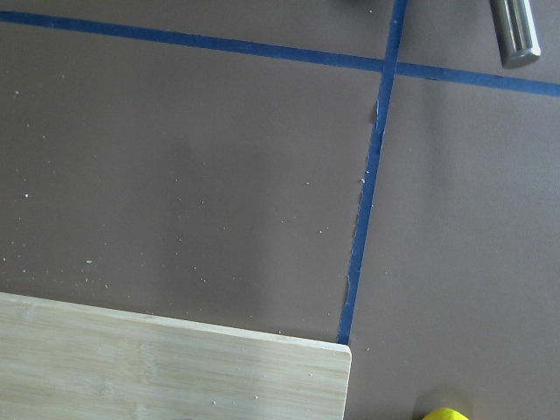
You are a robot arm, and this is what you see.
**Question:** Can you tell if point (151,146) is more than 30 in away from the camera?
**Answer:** No.

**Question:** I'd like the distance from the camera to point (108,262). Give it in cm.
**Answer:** 35.9 cm.

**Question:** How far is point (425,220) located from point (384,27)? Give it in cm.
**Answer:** 16.2 cm.

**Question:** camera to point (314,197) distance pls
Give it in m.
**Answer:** 0.343 m.

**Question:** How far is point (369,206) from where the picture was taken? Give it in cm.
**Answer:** 34.1 cm.

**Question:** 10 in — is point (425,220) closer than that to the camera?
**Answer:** No.

